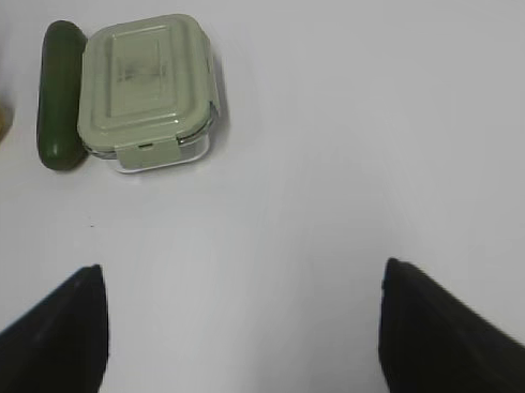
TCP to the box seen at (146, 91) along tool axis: 11.6 in.
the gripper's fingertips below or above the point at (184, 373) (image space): Above.
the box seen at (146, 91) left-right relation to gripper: Left.
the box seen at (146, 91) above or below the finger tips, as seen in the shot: Above.
